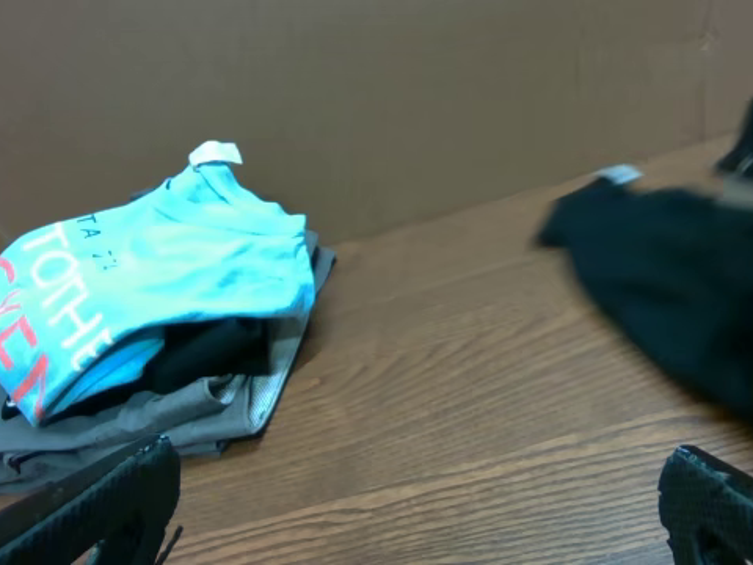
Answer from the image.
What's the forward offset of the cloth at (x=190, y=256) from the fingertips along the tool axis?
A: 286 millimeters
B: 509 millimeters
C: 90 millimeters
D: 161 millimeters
A: 286 millimeters
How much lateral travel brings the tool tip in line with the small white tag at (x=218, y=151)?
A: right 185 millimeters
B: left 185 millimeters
B: left 185 millimeters
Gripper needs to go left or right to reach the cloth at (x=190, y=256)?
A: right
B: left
B: left
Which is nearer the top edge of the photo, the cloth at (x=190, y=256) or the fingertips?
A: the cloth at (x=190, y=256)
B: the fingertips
A: the cloth at (x=190, y=256)
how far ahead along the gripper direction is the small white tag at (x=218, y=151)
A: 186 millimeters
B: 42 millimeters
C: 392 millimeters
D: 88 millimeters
C: 392 millimeters
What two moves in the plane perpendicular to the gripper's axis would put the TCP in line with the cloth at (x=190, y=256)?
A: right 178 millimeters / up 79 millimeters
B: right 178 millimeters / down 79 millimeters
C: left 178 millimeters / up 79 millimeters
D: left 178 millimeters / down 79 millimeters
D: left 178 millimeters / down 79 millimeters
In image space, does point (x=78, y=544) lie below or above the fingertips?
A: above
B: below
B: below
